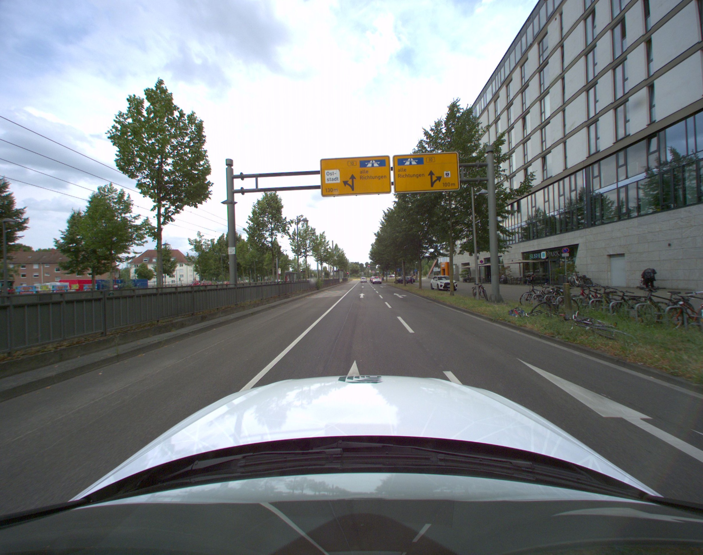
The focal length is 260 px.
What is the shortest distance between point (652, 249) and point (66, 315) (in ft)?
90.3

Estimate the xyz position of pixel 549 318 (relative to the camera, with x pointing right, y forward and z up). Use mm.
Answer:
(5064, 6891, -1101)

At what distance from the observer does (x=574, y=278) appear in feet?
72.6

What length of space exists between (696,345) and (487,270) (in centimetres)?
3927

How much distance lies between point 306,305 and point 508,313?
10.1 meters

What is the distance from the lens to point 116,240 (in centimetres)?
1939

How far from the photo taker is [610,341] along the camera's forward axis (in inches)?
205

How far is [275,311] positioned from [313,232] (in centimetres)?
1659

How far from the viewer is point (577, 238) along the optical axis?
23009 millimetres

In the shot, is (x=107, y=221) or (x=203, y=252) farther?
(x=203, y=252)

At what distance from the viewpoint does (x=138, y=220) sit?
18671 millimetres

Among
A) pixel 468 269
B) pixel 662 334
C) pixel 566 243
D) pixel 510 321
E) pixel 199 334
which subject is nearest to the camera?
pixel 662 334

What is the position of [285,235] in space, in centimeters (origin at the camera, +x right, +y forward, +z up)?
(-479, 1772, 271)

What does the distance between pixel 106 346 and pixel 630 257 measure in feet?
91.4

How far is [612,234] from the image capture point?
781 inches

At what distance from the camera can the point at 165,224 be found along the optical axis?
801 centimetres

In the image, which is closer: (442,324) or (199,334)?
(199,334)

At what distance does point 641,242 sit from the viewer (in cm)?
1778

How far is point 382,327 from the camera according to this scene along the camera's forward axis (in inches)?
309

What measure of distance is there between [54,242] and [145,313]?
32030mm

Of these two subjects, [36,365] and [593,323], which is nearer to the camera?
[36,365]

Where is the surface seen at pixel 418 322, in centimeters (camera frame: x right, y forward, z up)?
(207, 880, -153)

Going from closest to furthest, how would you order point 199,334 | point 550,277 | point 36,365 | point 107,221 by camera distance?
point 36,365 → point 199,334 → point 107,221 → point 550,277
